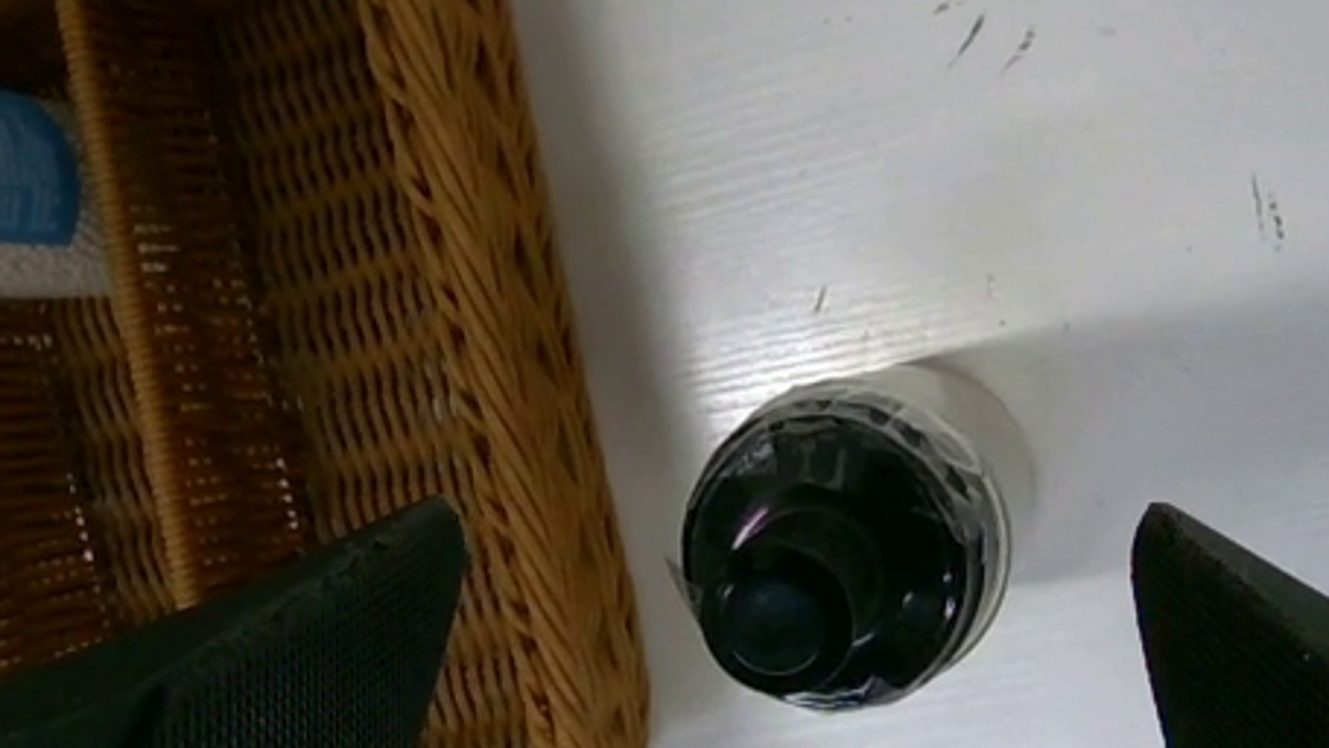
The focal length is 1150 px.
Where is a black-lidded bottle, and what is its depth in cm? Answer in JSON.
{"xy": [848, 524], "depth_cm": 19.5}
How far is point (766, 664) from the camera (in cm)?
17.6
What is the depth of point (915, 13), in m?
0.306
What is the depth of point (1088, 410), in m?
0.301
